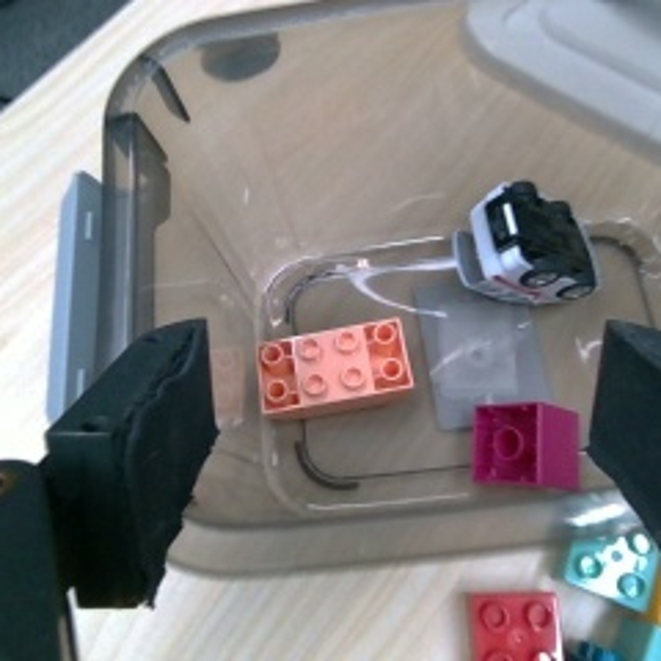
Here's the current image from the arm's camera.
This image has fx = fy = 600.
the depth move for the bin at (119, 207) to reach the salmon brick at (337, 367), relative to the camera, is farther
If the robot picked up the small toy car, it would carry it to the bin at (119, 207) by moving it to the left in the frame.
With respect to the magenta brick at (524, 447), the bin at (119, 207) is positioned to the left in the frame.
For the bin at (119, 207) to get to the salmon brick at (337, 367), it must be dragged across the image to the right.
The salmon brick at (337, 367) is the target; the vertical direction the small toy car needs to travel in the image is down.
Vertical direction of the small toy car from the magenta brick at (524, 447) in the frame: up
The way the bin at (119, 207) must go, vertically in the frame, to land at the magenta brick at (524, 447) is down.
